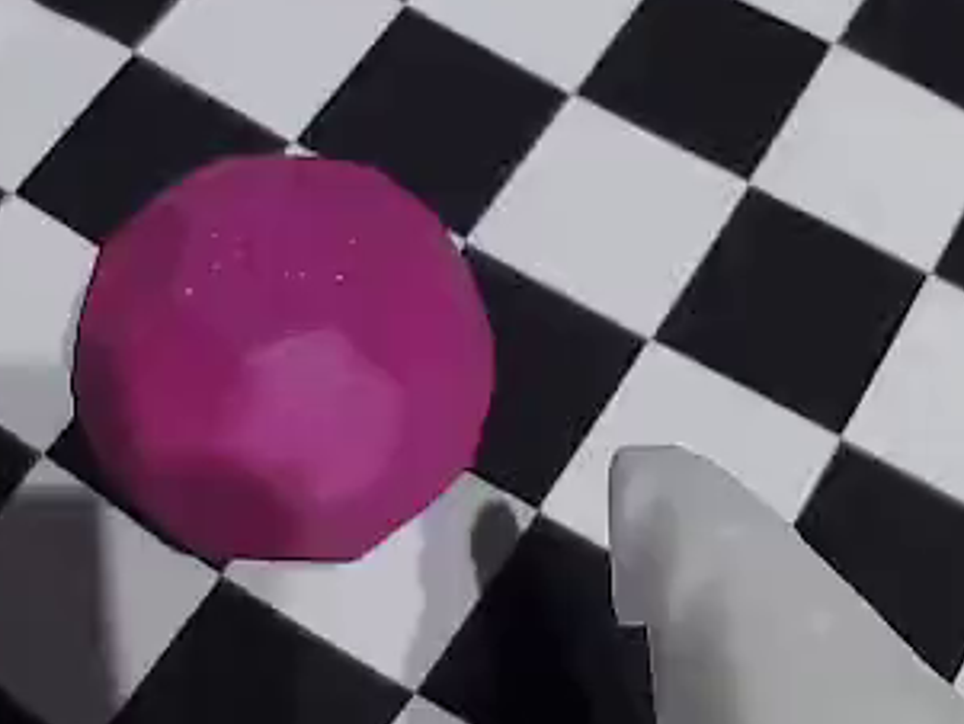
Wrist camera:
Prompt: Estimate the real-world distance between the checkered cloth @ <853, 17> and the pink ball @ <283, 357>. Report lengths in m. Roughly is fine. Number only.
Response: 0.08

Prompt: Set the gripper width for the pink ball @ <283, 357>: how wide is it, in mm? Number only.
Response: 33

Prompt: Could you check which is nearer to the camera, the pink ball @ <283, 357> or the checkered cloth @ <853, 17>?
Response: pink ball

